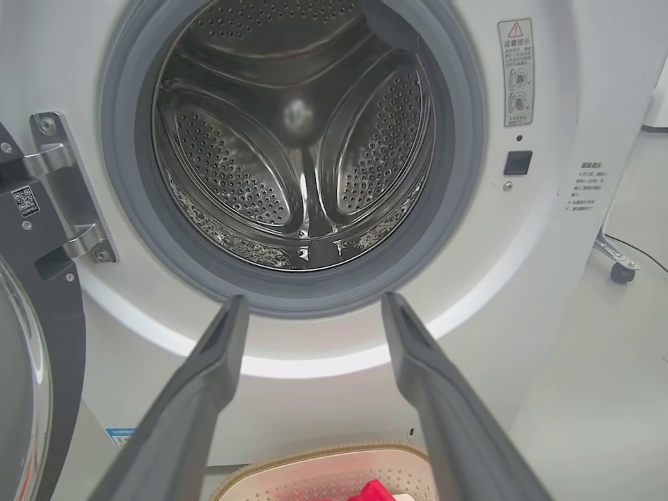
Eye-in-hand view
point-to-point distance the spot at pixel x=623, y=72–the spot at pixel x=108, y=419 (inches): 25
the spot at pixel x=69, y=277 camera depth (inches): 11
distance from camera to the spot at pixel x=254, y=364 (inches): 15
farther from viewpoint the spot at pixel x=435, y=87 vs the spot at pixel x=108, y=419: spot at pixel x=108, y=419
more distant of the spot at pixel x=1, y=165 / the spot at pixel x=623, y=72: spot at pixel x=623, y=72
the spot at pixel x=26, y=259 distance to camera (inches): 9
